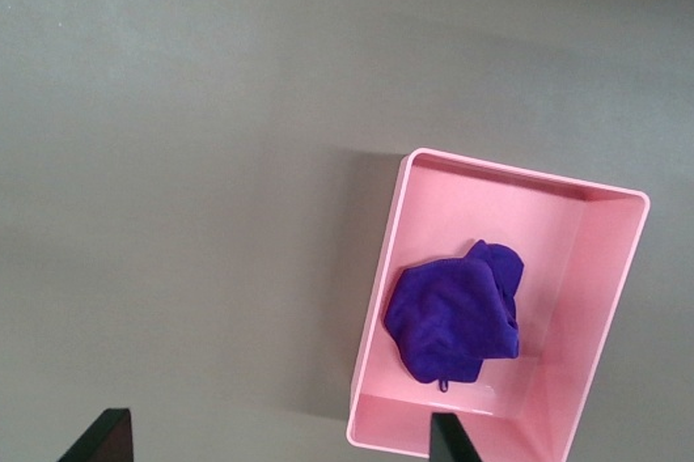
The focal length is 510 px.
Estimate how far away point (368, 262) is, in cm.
60.5
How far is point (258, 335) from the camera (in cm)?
62.4
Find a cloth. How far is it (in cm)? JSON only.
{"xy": [453, 316], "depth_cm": 57.6}
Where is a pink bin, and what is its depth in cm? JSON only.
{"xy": [372, 316], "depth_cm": 52.4}
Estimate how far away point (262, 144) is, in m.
0.577
